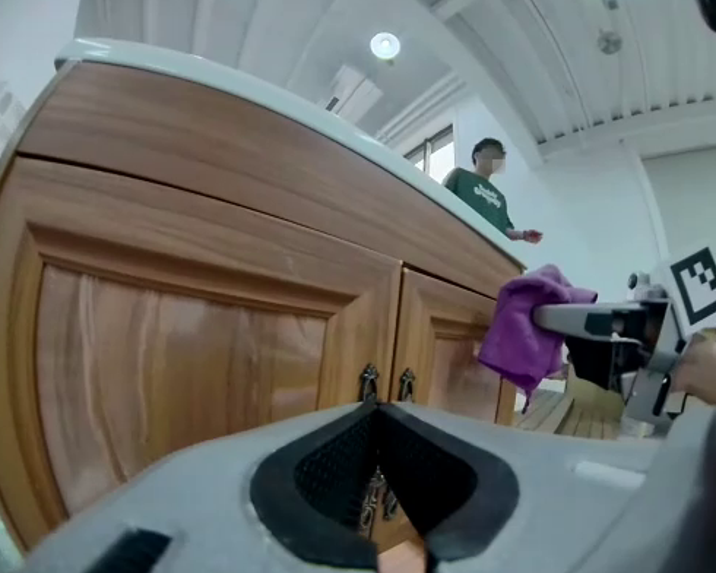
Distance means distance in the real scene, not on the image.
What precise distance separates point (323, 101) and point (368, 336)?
225.88 inches

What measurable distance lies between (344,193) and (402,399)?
0.515ft

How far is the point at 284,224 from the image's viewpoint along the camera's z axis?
12.2cm

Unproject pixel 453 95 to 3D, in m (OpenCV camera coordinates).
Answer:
(1.692, -3.586, 3.165)

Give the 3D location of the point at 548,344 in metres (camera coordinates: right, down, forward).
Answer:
(0.186, 0.056, 0.168)

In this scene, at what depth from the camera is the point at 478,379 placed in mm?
232

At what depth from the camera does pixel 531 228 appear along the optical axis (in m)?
2.005

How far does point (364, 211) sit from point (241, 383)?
13.4 cm

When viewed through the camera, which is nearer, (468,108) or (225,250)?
(225,250)

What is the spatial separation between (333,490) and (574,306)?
0.736 ft

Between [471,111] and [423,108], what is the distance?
1131 millimetres

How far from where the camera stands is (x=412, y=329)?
6.69 inches

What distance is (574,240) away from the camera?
1598mm

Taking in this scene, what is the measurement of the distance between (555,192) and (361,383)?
2.939 m

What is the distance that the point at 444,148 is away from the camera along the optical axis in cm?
383.4

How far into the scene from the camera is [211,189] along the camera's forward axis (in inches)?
4.01

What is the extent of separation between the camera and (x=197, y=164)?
0.098 m

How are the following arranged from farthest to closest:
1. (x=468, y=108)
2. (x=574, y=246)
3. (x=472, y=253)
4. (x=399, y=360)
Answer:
(x=468, y=108)
(x=574, y=246)
(x=472, y=253)
(x=399, y=360)

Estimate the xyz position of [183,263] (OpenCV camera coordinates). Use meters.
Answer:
(-0.086, -0.012, 0.095)

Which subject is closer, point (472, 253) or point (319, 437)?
point (319, 437)

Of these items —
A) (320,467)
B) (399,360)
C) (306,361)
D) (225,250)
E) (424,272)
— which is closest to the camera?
(320,467)

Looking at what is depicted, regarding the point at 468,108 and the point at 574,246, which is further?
the point at 468,108

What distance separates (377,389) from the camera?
0.145 meters
